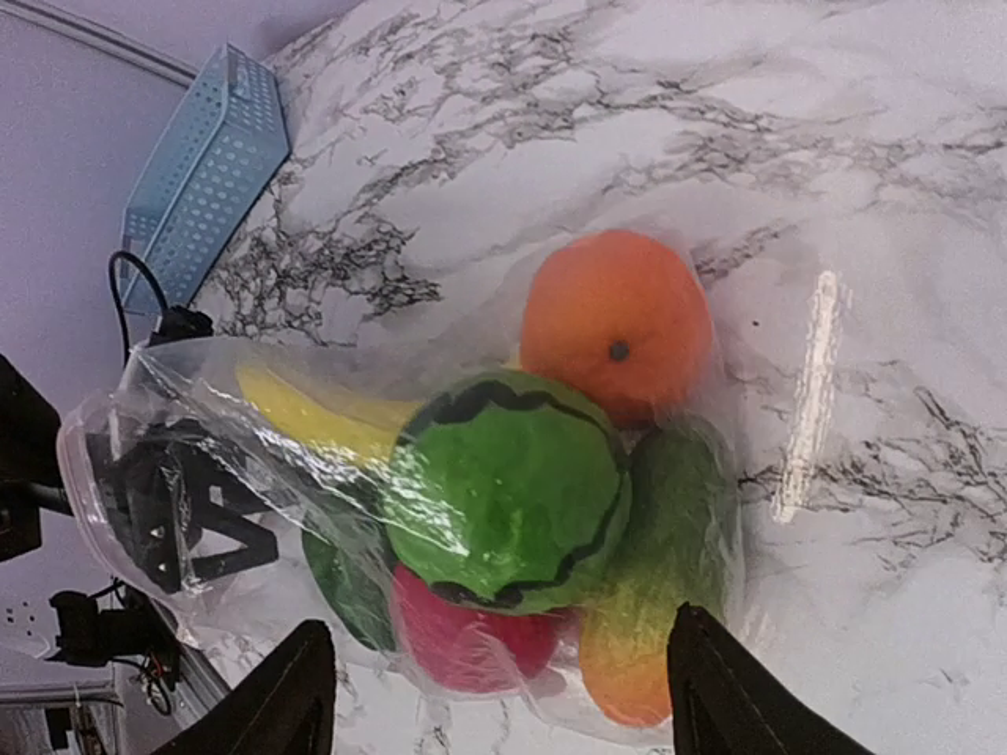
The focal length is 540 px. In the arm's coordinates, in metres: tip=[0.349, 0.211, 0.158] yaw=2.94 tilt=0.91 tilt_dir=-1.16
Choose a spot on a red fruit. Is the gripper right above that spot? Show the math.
Red fruit: pixel (464, 639)
Where the gripper would land: (657, 585)
Gap right in the image ~ -0.066 m
Gap up in the image ~ -0.022 m
Image right, in the arm's axes = (cos(yaw), sin(yaw)) = (cos(2.94), sin(2.94)) = (-0.980, 0.200)
Image up, in the arm's axes = (-sin(yaw), cos(yaw)) = (-0.200, -0.980)
Move = gap right * image right + gap up * image up = -0.066 * (-0.980, 0.200) + (-0.022) * (-0.200, -0.980) = (0.069, 0.008) m
Target = tip + move = (0.349, 0.211) + (0.069, 0.008) = (0.418, 0.219) m
Length of the move = sqrt(0.069**2 + 0.008**2) = 0.069 m
Lined up (within 0.02 m)? 0.069 >= 0.02, so no
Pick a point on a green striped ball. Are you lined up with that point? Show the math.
Green striped ball: pixel (504, 488)
Where the gripper would land: (657, 585)
Gap right in the image ~ -0.022 m
Gap up in the image ~ 0.032 m
Image right, in the arm's axes = (cos(yaw), sin(yaw)) = (cos(2.94), sin(2.94)) = (-0.980, 0.200)
Image up, in the arm's axes = (-sin(yaw), cos(yaw)) = (-0.200, -0.980)
Move = gap right * image right + gap up * image up = -0.022 * (-0.980, 0.200) + 0.032 * (-0.200, -0.980) = (0.015, -0.036) m
Target = tip + move = (0.349, 0.211) + (0.015, -0.036) = (0.364, 0.175) m
Length of the move = sqrt(0.015**2 + (-0.036)**2) = 0.039 m
Lined up (within 0.02 m)? 0.039 >= 0.02, so no
